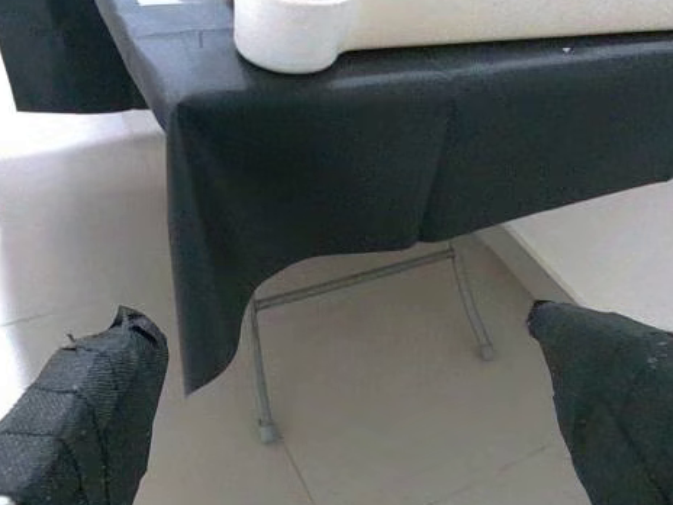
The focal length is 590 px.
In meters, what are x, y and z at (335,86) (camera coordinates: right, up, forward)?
(0.000, 0.080, 0.288)

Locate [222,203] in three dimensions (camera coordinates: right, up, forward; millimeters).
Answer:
(-56, 24, 290)

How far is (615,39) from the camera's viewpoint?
0.414m

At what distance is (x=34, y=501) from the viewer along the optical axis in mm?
59

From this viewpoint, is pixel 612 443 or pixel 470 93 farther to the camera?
pixel 470 93

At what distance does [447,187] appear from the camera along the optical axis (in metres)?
0.370

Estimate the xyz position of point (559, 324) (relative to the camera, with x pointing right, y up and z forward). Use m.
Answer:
(0.037, -0.012, 0.099)

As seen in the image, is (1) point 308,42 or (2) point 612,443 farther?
(1) point 308,42

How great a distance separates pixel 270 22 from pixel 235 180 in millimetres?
74

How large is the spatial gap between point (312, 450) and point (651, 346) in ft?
2.860

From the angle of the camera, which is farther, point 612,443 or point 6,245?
point 6,245

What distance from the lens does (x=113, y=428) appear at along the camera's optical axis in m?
0.075

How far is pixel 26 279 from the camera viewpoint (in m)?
0.994

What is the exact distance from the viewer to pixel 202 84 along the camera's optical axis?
10.30 inches

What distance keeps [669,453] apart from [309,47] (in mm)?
245

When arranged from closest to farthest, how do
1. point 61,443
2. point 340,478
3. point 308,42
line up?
point 61,443
point 308,42
point 340,478

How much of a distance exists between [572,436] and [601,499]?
0.44 inches

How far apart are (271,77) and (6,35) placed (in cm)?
95.0

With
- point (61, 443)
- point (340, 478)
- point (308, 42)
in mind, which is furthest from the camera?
point (340, 478)

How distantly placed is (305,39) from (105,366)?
0.749 feet

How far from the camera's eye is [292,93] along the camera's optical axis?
0.276 meters

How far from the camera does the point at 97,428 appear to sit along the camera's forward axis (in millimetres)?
71

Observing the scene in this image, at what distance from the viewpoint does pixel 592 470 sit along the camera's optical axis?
0.084 m
